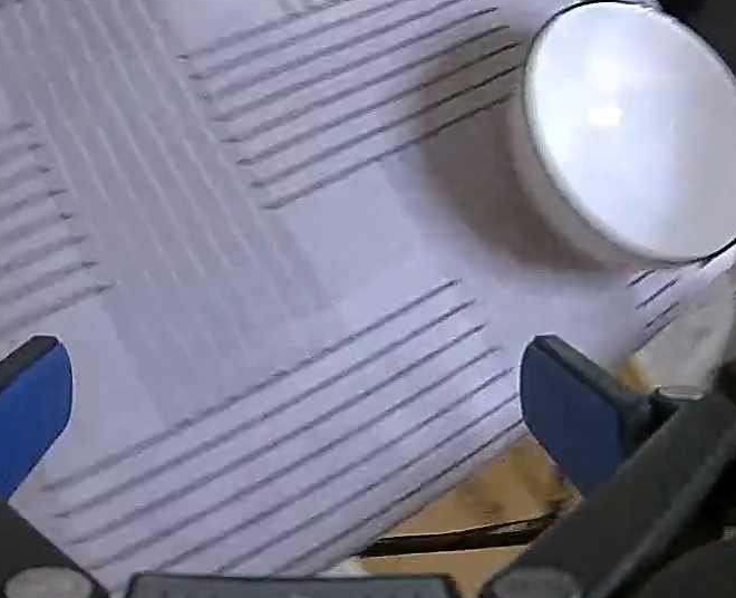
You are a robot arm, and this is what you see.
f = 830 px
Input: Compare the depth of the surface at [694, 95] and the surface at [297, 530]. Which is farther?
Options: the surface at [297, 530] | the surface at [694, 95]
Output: the surface at [694, 95]
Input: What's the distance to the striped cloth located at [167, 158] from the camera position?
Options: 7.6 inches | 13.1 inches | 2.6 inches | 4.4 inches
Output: 13.1 inches
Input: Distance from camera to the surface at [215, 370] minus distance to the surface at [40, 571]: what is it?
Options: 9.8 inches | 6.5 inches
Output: 9.8 inches
